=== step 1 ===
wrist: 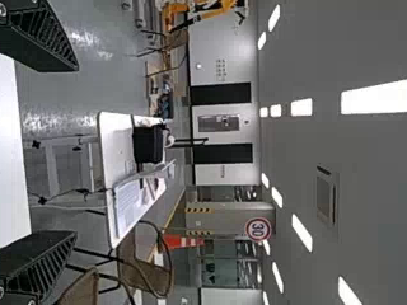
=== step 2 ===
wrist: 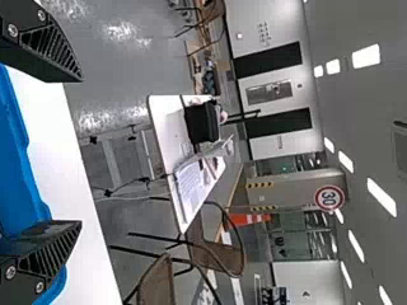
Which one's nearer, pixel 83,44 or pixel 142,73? Pixel 83,44 is in front.
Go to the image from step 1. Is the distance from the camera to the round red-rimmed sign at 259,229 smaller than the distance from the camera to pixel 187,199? yes
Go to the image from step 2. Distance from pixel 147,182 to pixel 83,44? Straight line: 1.24 metres.
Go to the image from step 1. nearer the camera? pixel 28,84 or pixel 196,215 Pretty sure it's pixel 28,84.
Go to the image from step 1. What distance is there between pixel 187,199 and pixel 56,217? Close to 8.12 metres.
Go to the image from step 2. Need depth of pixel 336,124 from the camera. Its depth is about 7.65 metres.
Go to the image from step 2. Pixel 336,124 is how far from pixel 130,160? Approximately 6.88 metres.
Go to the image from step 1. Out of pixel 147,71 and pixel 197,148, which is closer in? I'd say pixel 147,71.
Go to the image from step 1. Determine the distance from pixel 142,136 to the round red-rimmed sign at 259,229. Close to 4.00 metres.
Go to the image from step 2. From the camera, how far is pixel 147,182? Estimated at 1.25 metres.
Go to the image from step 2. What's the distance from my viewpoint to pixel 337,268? 9.20 metres from the camera.
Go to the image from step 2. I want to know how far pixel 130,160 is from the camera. 2.20 metres or so.
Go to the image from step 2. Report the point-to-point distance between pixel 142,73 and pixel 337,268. Approximately 9.29 metres.
